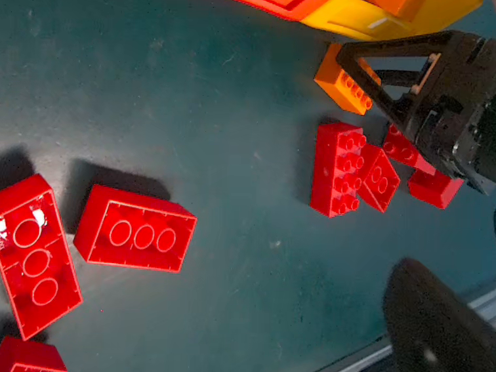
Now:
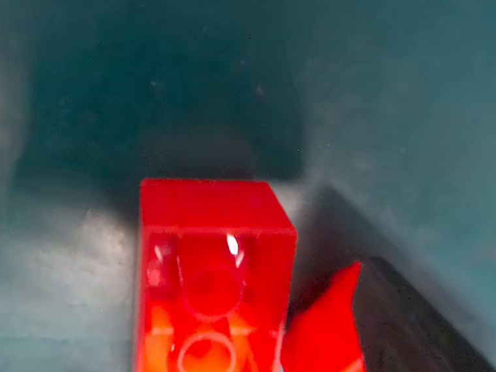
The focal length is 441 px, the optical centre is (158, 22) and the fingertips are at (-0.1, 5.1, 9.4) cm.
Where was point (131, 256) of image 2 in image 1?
out of view
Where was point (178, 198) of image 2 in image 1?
out of view
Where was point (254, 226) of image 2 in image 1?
[35, 195]
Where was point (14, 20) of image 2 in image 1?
out of view
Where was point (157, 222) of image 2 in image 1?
out of view
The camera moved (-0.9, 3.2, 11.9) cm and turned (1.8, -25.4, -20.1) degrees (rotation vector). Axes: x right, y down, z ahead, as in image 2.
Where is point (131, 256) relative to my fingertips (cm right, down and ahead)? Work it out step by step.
Match in image 1: out of view, so can't triangulate
Depth by eye ≈ 11.4 cm
Right of the camera ≈ -0.7 cm
Down from the camera ≈ 5.6 cm
Offset = (right, down, depth) - fingertips = (-0.7, 5.6, 11.4) - (-0.1, 5.1, 9.4) = (-0.6, 0.5, 2.0) cm
Would the fingertips close on that exact spot? no
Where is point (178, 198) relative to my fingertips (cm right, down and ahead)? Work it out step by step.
Match in image 1: out of view, so can't triangulate
Depth by eye ≈ 10.2 cm
Right of the camera ≈ 0.5 cm
Down from the camera ≈ 3.8 cm
Offset = (right, down, depth) - fingertips = (0.5, 3.8, 10.2) - (-0.1, 5.1, 9.4) = (0.6, -1.3, 0.8) cm
Would the fingertips close on that exact spot? maybe
